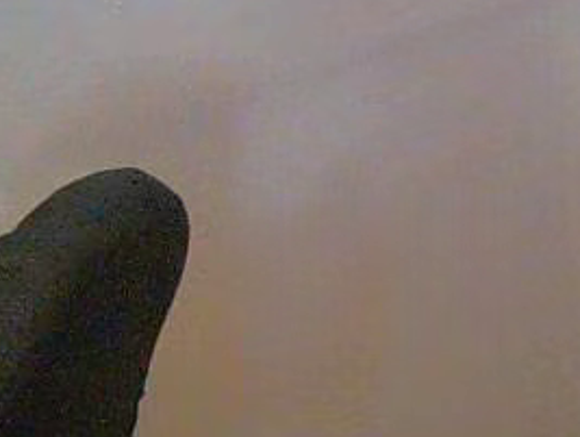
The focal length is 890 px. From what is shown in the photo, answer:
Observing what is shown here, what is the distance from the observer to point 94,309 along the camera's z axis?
79 millimetres

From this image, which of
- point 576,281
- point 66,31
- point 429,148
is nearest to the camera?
point 66,31

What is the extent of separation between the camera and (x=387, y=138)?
0.363m

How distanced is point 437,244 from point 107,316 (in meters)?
0.342

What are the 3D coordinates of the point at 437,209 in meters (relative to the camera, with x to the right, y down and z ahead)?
(0.067, -0.004, 0.399)

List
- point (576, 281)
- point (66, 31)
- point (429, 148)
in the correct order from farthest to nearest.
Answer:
point (576, 281) → point (429, 148) → point (66, 31)

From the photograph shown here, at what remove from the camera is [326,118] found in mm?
350

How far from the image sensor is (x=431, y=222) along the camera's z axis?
403 mm

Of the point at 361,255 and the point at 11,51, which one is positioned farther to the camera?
the point at 361,255

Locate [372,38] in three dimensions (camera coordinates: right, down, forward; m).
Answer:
(0.031, -0.068, 0.328)

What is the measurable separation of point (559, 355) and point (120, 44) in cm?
30.8

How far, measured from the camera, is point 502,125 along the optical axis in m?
0.370

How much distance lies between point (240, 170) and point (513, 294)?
171 millimetres

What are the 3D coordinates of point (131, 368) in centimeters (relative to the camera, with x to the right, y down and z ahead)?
(-1.5, 1.4, 8.9)

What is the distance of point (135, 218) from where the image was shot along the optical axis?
0.303ft

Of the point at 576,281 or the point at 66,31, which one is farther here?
the point at 576,281

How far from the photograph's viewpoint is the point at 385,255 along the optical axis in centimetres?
41.2

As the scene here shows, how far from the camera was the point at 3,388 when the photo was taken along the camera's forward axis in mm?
67

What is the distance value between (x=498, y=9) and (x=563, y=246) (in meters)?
0.150

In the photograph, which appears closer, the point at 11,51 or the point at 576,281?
the point at 11,51

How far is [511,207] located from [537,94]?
0.065 metres

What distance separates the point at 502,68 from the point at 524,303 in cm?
15.3

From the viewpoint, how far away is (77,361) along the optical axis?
7.5 cm
